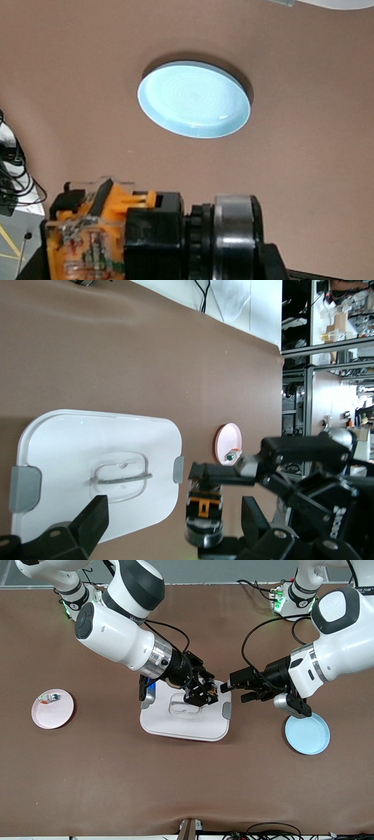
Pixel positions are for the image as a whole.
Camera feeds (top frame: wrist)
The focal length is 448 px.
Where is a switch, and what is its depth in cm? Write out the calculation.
Pixel: (92, 264)
Endpoints: (45, 238), (124, 258)
Apparent size = √((124 − 45)² + (258 − 238)²) = 81 px
Actual size ≈ 2.5 cm
Depth = focal length × actual size / apparent size = 448 × 2.5 / 81 = 13.8 cm
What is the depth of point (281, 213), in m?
1.009
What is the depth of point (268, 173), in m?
0.884
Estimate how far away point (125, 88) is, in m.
0.761
